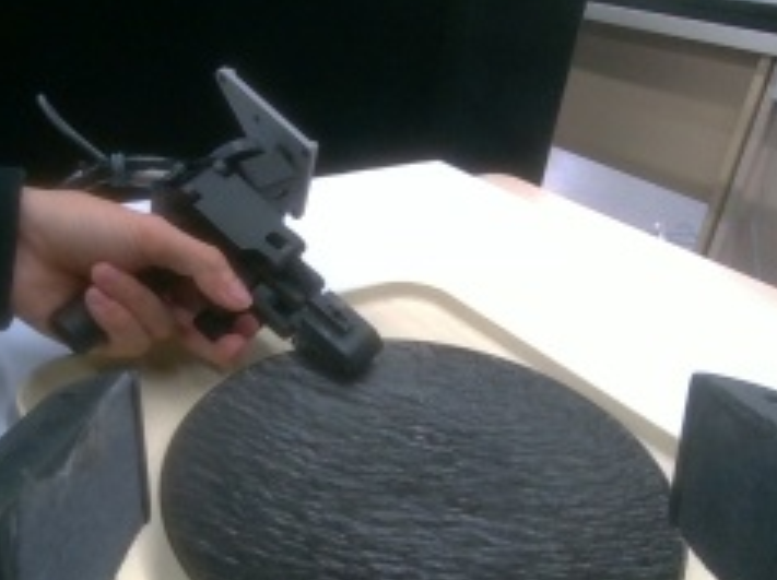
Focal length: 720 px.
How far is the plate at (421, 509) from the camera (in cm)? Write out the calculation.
Physical span: about 19.9 cm
Edge pixels: (168, 462), (680, 576)
Apparent span = sqrt((680 - 168)^2 + (576 - 462)^2) = 525 px
Distance from the camera = focal length * physical span / apparent span = 720 * 19.9 / 525 = 27.3 cm
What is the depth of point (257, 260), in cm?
35.4
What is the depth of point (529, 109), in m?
1.143
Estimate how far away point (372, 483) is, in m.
0.303
